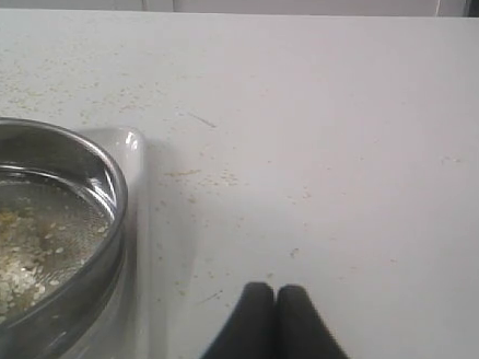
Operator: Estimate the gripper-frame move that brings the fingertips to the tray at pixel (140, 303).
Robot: left by 0.078 meters, down by 0.109 meters, forward by 0.176 meters
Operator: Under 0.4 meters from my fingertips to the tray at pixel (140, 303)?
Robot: yes
